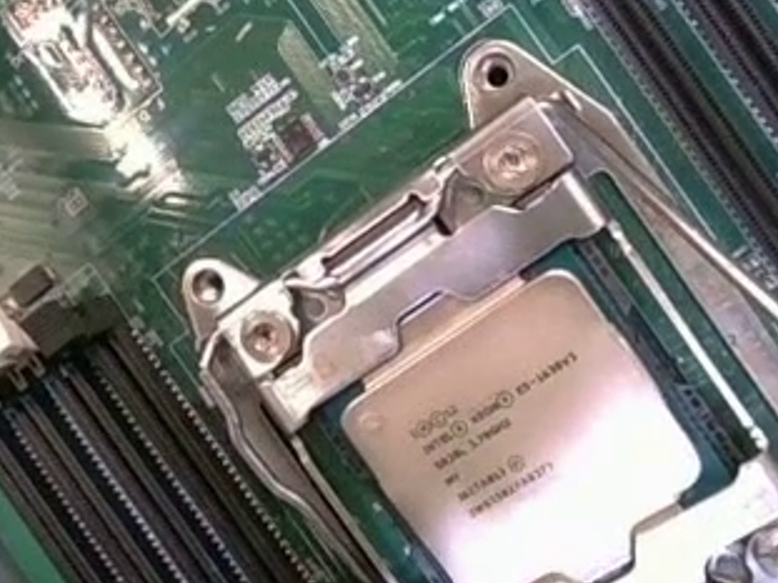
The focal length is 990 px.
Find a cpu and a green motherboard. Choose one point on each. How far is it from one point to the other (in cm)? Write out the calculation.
Cpu: at (534, 431), depth ≈ 14.7 cm
Green motherboard: at (101, 66), depth ≈ 16.3 cm
Gap across the image ≈ 9.0 cm
Depth gap = 16.3 - 14.7 = 1.6 cm
Total distance = √(gap across the image² + depth gap²) = √(9.0² + 1.6²) = 9.1 cm
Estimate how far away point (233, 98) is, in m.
0.158
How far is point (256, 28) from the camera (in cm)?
15.5
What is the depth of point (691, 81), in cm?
13.6
